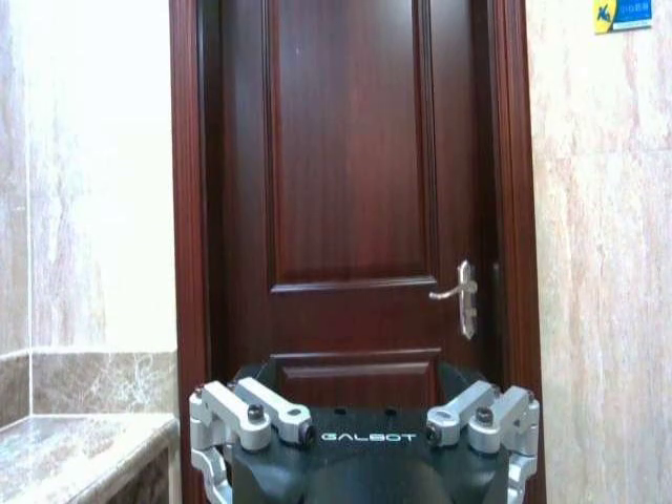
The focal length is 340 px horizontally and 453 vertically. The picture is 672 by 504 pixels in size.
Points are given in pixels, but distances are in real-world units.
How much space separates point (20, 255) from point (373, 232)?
90.6cm

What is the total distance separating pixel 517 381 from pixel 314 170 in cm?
63.6

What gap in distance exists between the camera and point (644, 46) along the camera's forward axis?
798mm

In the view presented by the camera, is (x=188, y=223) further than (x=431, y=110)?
No

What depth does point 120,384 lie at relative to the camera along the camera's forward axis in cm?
83.8

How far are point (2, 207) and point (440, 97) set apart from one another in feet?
3.713

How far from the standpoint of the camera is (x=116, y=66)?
0.890m

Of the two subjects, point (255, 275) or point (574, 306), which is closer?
point (574, 306)

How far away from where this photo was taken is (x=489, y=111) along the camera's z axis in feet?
2.781

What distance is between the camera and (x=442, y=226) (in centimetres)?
91.4

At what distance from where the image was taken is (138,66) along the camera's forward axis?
0.887 m

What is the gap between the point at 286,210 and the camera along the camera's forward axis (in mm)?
944

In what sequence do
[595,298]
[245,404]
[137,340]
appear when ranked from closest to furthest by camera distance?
[245,404]
[595,298]
[137,340]

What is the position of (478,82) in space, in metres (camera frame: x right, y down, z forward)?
(0.364, -0.345, 0.895)

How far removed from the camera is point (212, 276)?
86.2 centimetres

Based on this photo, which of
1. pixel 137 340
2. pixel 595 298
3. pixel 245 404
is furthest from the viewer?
pixel 137 340

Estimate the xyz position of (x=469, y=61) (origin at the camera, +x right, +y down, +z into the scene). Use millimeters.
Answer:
(349, -395, 914)

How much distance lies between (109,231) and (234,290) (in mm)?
331

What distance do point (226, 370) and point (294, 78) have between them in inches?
24.90

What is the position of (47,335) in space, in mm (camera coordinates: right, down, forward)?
(-749, 151, 868)

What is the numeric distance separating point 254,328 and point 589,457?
85.3 cm

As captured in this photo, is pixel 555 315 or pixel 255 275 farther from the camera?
pixel 255 275

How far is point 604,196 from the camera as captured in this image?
2.602ft
